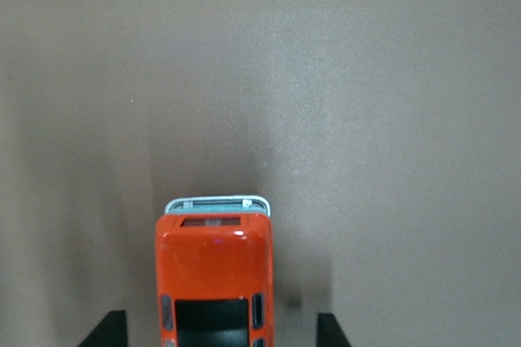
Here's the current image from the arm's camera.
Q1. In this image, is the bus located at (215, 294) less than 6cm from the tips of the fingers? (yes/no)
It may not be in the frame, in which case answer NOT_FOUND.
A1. Yes

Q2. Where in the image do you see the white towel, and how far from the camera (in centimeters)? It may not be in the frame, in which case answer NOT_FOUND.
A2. NOT_FOUND

